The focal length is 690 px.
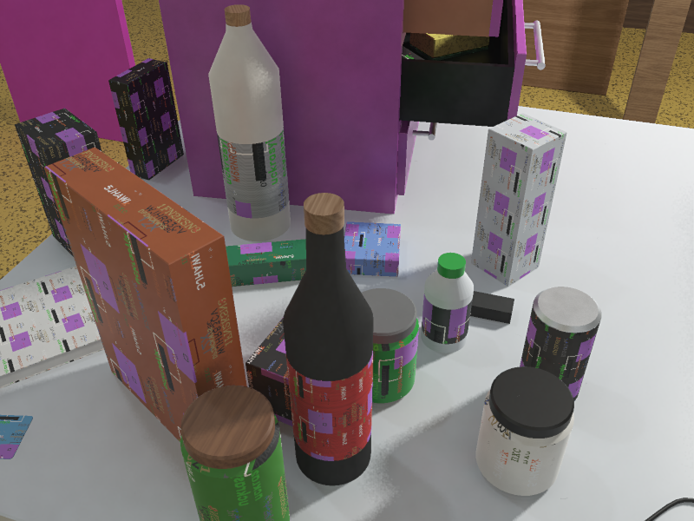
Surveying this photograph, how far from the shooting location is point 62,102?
2452 mm

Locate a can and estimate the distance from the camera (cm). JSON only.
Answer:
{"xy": [562, 334], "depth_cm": 66.0}

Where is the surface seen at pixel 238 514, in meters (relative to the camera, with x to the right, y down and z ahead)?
(-0.087, 0.203, 0.549)

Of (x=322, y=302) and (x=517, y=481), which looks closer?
(x=322, y=302)

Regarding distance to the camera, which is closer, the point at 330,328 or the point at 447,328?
the point at 330,328

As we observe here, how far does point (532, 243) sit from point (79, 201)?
546 mm

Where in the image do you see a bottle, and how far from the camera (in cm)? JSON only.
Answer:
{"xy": [329, 354], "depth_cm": 54.9}

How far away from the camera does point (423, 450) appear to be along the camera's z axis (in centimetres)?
69.3

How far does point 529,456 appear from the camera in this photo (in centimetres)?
60.7

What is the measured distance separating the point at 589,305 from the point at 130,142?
733 mm

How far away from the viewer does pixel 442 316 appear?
762 millimetres

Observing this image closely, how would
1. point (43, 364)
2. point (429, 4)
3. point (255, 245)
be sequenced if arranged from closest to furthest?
1. point (43, 364)
2. point (429, 4)
3. point (255, 245)

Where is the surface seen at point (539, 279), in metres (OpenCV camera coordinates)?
(0.252, 0.024, 0.899)

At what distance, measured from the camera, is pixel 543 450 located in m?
0.601

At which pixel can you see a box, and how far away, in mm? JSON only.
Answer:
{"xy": [516, 196], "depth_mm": 810}

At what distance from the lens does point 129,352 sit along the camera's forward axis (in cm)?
68.7

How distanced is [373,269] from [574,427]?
1.050ft

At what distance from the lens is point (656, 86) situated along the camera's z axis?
2298 mm

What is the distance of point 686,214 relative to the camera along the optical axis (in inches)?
39.74

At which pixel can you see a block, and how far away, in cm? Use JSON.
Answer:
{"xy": [492, 306], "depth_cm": 83.2}

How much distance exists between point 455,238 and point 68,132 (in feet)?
1.738
